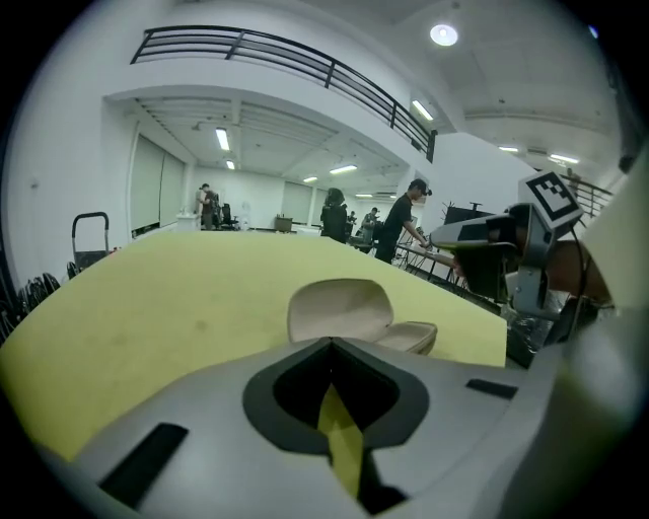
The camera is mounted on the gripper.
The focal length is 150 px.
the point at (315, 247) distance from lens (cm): 70
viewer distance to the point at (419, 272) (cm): 357
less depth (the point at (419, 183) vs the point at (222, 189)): point at (419, 183)
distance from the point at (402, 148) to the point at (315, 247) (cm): 312
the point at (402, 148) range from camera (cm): 242
